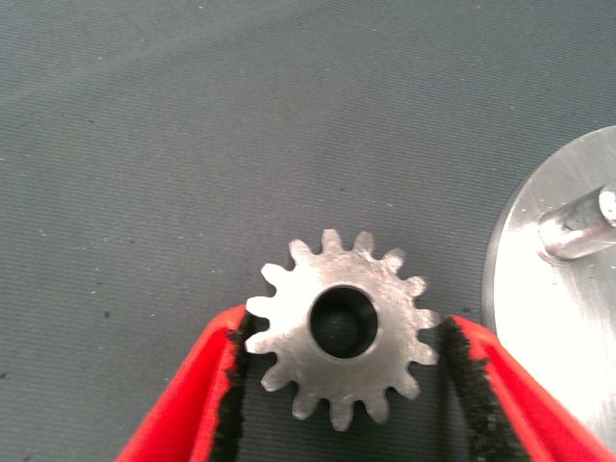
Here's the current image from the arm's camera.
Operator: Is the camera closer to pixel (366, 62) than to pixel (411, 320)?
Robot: no
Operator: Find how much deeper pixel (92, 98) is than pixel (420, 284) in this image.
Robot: 2.9 cm
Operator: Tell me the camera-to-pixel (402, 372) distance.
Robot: 7.9 cm
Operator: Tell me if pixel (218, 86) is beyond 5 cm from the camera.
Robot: yes
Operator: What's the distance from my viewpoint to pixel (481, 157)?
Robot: 11.9 cm
